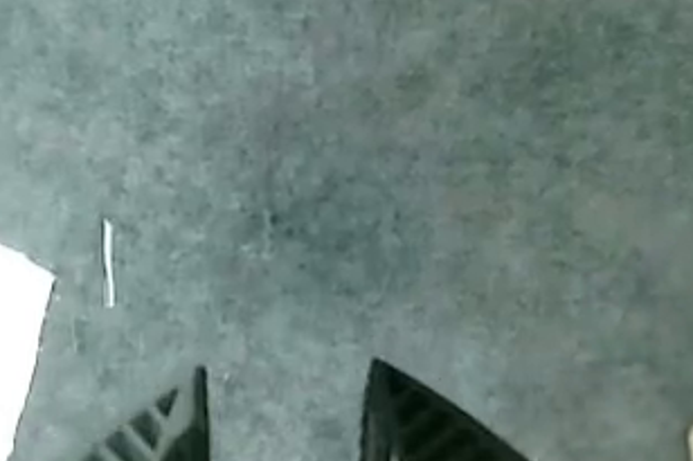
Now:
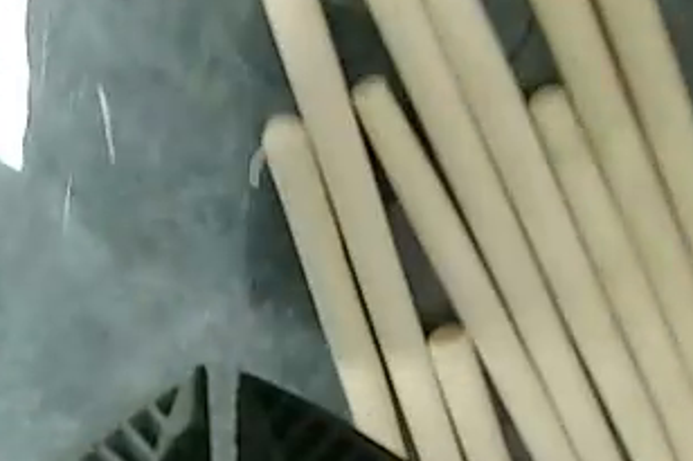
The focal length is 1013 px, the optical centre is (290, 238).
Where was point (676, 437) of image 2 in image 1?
out of view
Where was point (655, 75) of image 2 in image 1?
out of view
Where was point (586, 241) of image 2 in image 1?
out of view
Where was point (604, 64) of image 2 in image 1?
out of view
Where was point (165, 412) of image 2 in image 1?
on the gripper
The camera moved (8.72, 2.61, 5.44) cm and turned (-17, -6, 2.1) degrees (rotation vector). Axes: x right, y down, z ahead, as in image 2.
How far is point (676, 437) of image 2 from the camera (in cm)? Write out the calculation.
In image 1: out of view, so can't triangulate
Estimated depth ≈ 14.1 cm
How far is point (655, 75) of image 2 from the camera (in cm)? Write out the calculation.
In image 1: out of view, so can't triangulate
Estimated depth ≈ 11.3 cm
